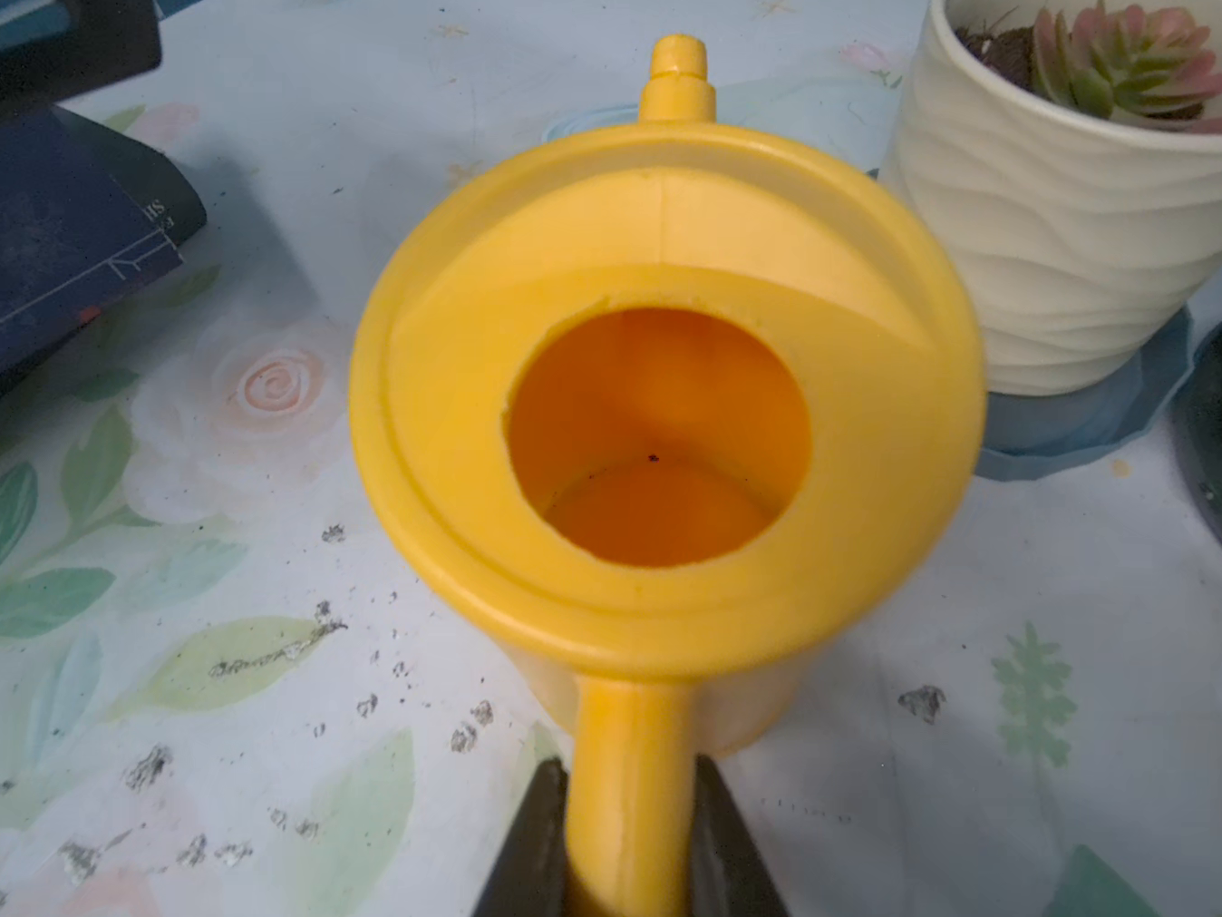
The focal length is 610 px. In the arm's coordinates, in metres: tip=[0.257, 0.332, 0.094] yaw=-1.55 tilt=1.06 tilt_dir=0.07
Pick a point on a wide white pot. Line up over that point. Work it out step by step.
Wide white pot: pixel (1087, 219)
Going straight down, the gripper lands at: (613, 783)
Offset right in the picture: about 0.119 m
Offset up in the picture: about 0.119 m
Picture right, in the arm's axes = (cos(yaw), sin(yaw)) = (cos(-1.55), sin(-1.55)) = (0.021, -1.000)
Picture up, in the arm's axes = (-sin(yaw), cos(yaw)) = (1.000, 0.021)
Move = offset right * picture right + offset up * picture up = 0.119 * (0.021, -1.000) + 0.119 * (1.000, 0.021) = (0.121, -0.117) m
New position = tip + move = (0.257, 0.332) + (0.121, -0.117) = (0.378, 0.215) m
Length of the move = sqrt(0.121^2 + (-0.117)^2) = 0.168 m
Lined up before the move (within 0.02 m)? 0.168 >= 0.02, so no
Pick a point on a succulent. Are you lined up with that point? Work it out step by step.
Succulent: pixel (1129, 67)
Going straight down, the gripper lands at: (613, 783)
Offset right in the picture: about 0.141 m
Offset up in the picture: about 0.162 m
Picture right, in the arm's axes = (cos(yaw), sin(yaw)) = (cos(-1.55), sin(-1.55)) = (0.021, -1.000)
Picture up, in the arm's axes = (-sin(yaw), cos(yaw)) = (1.000, 0.021)
Move = offset right * picture right + offset up * picture up = 0.141 * (0.021, -1.000) + 0.162 * (1.000, 0.021) = (0.165, -0.138) m
New position = tip + move = (0.257, 0.332) + (0.165, -0.138) = (0.422, 0.194) m
Length of the move = sqrt(0.165^2 + (-0.138)^2) = 0.215 m
Lined up (within 0.02 m)? 0.215 >= 0.02, so no
